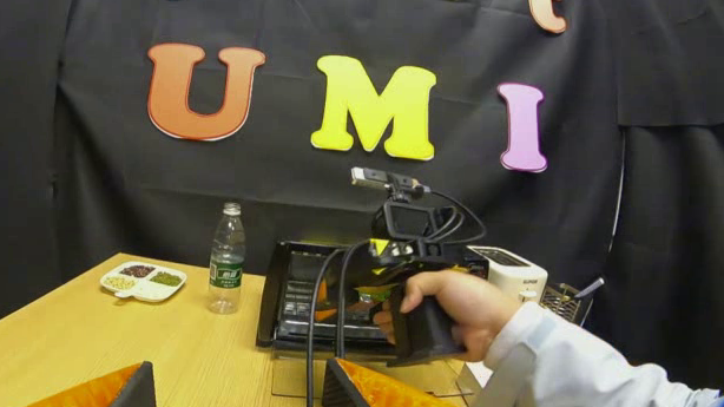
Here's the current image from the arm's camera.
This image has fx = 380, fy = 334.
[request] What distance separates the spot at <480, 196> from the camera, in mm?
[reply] Approx. 1014 mm.
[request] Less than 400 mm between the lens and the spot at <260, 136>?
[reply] Nope.
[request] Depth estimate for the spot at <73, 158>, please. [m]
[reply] Approx. 0.768 m.
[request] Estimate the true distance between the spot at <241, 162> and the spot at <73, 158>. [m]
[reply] Approx. 0.463 m.
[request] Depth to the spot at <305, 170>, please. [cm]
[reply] Approx. 94.0 cm.
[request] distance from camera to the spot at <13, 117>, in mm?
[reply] Approx. 563 mm.
